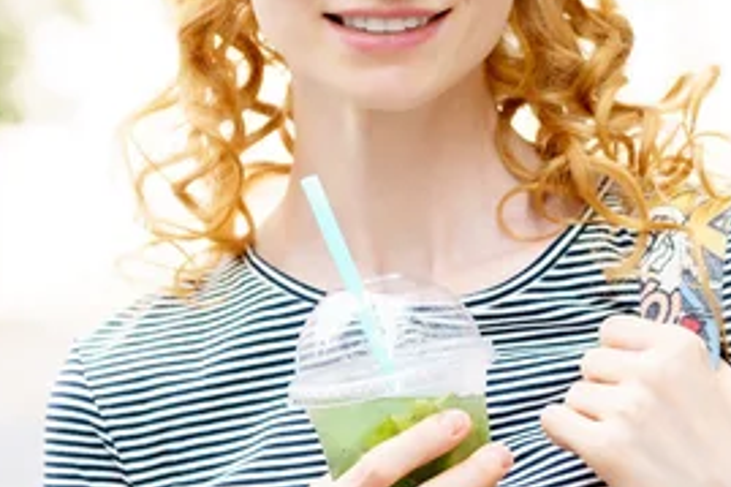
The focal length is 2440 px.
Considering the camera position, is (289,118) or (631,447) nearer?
(631,447)

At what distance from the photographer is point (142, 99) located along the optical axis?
233 cm

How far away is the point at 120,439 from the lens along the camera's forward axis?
2.02 m

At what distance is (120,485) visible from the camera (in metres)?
2.02

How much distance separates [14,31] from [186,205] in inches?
1697

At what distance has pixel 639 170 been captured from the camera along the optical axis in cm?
207

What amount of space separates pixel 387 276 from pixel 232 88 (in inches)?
16.3

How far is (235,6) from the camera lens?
2.21 metres

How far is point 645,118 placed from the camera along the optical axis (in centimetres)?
210

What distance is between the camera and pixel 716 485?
1.79m

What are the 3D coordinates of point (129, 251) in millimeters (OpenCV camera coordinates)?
(-207, 7, 2145)

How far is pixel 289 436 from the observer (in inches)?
78.0

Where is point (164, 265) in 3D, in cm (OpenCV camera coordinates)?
(-18, 2, 214)

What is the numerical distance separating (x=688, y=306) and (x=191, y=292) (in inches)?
17.8

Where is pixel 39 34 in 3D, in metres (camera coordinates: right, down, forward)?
(-5.92, -3.80, 44.45)

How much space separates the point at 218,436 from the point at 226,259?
0.61ft

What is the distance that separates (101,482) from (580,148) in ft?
1.60

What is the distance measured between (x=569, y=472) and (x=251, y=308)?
314 mm

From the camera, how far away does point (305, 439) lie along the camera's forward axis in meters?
1.98

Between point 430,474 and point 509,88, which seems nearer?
point 430,474

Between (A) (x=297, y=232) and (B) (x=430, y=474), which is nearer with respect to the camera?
(B) (x=430, y=474)
